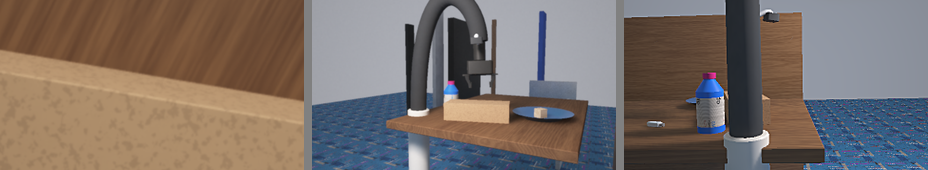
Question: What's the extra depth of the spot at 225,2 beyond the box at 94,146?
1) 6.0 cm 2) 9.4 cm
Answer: 1)

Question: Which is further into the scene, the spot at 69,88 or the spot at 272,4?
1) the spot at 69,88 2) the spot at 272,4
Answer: 2)

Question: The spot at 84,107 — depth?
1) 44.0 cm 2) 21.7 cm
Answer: 2)

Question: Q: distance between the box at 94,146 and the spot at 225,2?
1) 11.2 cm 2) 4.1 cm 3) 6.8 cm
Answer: 1)

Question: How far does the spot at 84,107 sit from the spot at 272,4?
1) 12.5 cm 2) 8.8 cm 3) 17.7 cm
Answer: 1)

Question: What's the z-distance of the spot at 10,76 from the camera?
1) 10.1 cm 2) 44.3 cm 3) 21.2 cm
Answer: 3)

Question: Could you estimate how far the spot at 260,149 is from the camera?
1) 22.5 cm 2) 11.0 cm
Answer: 1)

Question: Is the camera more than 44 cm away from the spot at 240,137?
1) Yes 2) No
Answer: 2)

